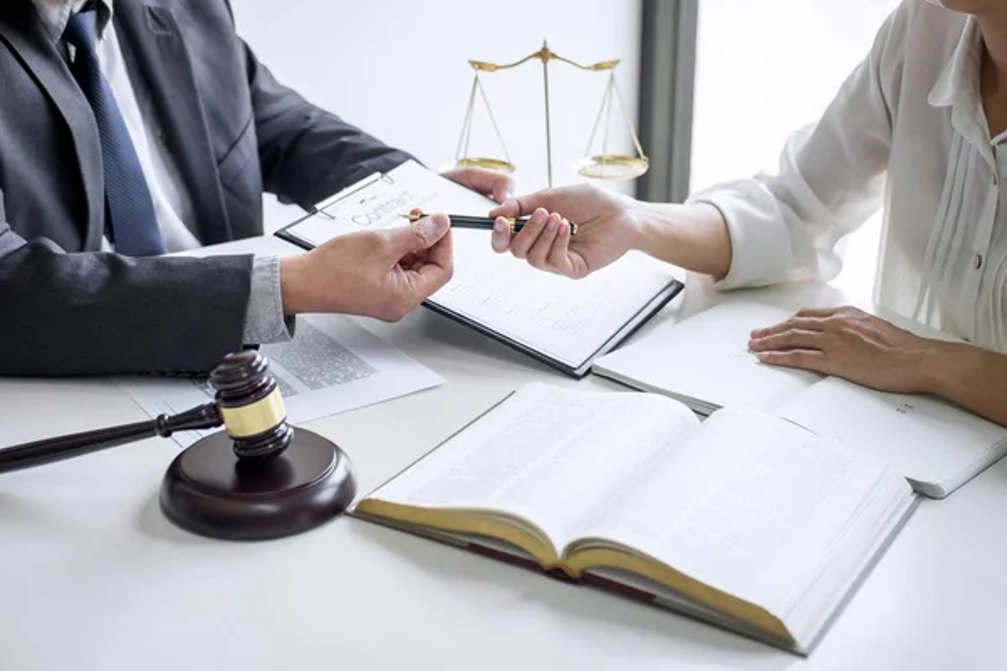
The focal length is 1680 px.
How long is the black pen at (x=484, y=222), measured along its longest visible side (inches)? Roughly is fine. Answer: 5
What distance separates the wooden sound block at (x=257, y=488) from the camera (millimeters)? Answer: 967
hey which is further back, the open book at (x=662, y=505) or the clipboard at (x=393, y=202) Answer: clipboard
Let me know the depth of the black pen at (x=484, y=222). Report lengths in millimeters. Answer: 1196
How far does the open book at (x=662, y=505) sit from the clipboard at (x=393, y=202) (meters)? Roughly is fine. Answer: 0.45
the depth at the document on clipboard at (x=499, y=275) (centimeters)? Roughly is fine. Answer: 127
